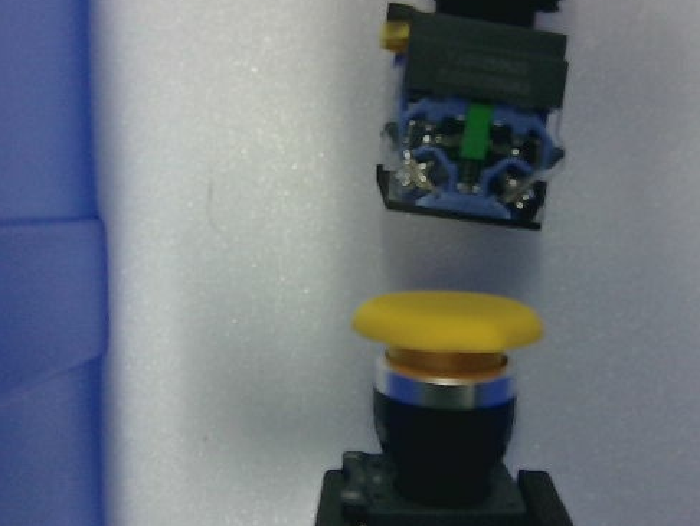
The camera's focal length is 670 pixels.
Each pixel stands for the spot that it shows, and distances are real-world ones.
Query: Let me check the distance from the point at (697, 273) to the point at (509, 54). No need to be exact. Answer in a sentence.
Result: It comes to 3 in.
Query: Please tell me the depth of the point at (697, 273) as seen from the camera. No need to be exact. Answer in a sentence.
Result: That's 6 in.
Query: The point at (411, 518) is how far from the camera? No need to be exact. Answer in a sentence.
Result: I'd say 5 in.
